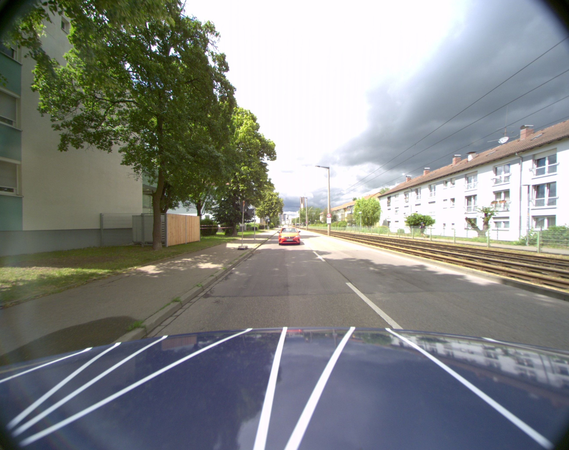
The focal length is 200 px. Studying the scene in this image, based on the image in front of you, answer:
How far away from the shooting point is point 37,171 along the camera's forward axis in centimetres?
851

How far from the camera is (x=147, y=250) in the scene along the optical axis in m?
10.6

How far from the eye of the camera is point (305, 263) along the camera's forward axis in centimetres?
885

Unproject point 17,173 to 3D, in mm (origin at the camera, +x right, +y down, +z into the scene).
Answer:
(-10658, -2139, 7950)

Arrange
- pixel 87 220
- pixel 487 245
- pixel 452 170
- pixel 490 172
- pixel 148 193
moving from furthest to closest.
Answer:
pixel 452 170 > pixel 490 172 > pixel 148 193 > pixel 487 245 > pixel 87 220

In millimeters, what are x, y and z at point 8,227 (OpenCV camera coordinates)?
(-10581, 22, 7640)

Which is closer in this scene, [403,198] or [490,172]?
[490,172]

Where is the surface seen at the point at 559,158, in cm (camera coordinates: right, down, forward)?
(2217, -558, 1615)

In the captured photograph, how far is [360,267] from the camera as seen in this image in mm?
7800

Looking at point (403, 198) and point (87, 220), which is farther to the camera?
point (403, 198)

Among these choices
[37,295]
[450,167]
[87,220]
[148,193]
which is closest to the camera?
[37,295]

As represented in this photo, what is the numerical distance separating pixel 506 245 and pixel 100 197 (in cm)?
2622

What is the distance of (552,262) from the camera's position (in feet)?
28.4

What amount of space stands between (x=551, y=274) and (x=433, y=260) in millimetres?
3439

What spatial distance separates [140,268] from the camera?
709cm

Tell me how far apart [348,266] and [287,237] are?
8.46 metres

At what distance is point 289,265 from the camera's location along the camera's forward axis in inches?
340

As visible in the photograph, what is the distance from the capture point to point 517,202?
63.0 ft

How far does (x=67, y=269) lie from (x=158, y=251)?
11.8 ft

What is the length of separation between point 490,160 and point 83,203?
34.9 metres

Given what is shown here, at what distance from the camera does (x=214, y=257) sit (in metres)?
10.1

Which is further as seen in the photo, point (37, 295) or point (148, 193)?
point (148, 193)

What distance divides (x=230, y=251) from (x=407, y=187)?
37010 mm
